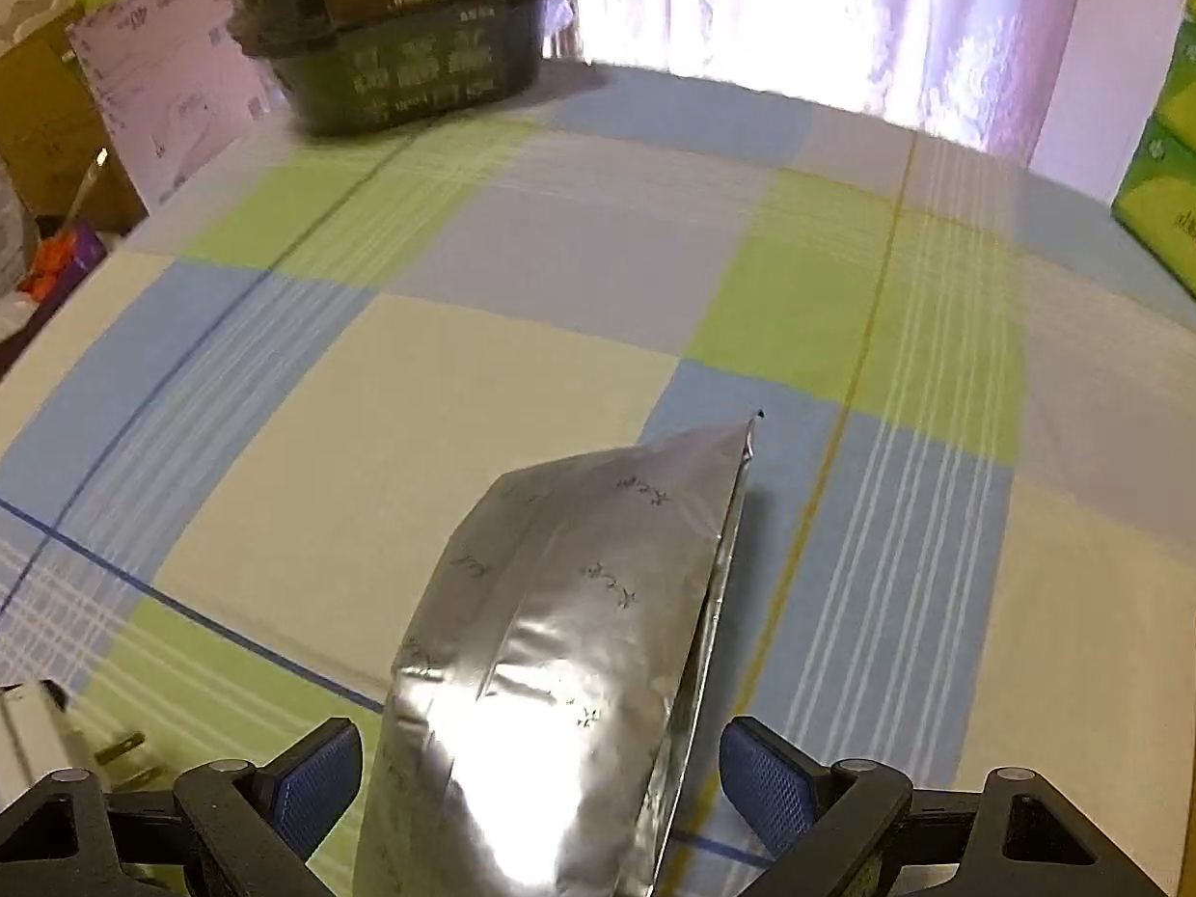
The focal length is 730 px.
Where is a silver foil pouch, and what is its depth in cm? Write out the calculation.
Position in the image: (548, 677)
Edge pixels: (402, 644), (699, 706)
Span in pixels = √((699 − 402)² + (706 − 644)²) = 303 px
Real span ≈ 7.6 cm
Depth = focal length × real span / span in pixels = 730 × 7.6 / 303 = 18.3 cm
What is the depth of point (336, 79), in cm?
35.6
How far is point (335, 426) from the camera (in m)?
0.283
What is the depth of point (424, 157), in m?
0.382
